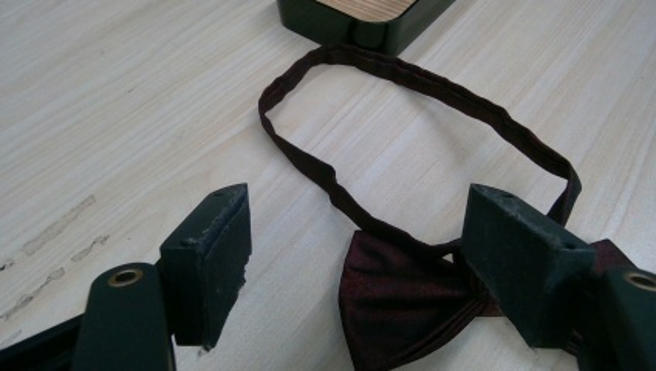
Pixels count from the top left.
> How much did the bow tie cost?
I can't tell from the photo.
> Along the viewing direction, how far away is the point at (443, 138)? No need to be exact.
0.18 meters
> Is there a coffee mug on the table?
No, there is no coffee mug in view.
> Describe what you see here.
A dark red bow tie with a looped neckband lies on a pale wood-grain surface between two dark gripper fingers, with part of a dark green object with a wood-look top at the upper edge.
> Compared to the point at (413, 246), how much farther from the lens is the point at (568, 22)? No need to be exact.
0.08 meters
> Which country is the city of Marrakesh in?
Morocco.
